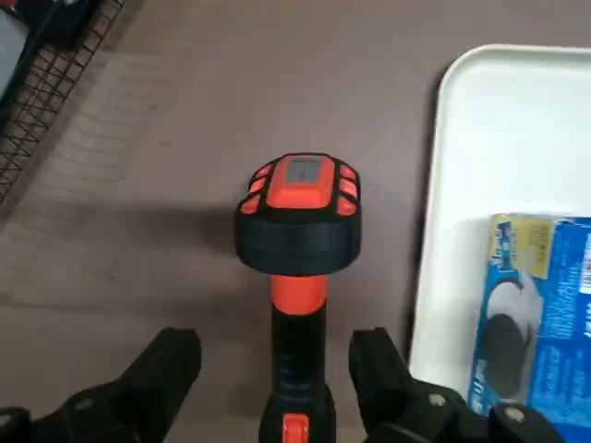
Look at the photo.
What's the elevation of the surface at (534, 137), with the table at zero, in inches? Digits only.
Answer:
0.0
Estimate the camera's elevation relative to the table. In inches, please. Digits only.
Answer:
10.2
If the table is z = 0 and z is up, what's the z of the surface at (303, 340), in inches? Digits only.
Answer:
2.9
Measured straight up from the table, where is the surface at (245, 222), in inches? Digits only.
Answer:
3.4
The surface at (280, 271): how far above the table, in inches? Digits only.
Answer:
3.6
